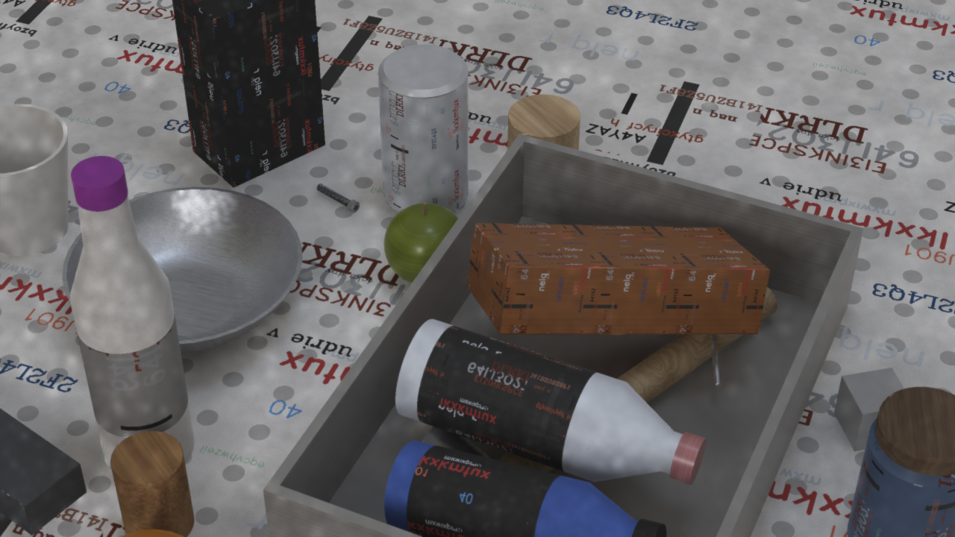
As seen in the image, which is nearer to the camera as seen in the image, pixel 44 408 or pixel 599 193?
pixel 44 408

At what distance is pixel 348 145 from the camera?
1352mm

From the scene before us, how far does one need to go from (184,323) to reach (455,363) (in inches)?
9.68

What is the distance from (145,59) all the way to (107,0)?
0.343 ft

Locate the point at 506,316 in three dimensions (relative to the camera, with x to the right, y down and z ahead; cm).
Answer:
(1.8, 3.1, 106.6)

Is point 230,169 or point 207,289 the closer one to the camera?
point 207,289

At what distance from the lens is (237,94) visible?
4.135 ft

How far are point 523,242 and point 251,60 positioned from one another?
286 millimetres

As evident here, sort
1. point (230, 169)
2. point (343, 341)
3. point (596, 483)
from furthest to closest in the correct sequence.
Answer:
point (230, 169) → point (343, 341) → point (596, 483)

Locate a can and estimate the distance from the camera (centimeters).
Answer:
(424,127), 121.9 centimeters

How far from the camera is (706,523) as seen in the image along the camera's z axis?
105.7 centimetres

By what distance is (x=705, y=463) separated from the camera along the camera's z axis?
3.590 ft

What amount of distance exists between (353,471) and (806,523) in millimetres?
292

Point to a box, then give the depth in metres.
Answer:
(615, 280), 1.078 metres

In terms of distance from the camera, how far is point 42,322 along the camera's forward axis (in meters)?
1.196

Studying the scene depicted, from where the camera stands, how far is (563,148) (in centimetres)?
122.8

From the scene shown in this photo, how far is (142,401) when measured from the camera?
1039 mm

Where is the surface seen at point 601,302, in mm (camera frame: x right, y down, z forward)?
(80, 22, 1081)

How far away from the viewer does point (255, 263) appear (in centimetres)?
122.7
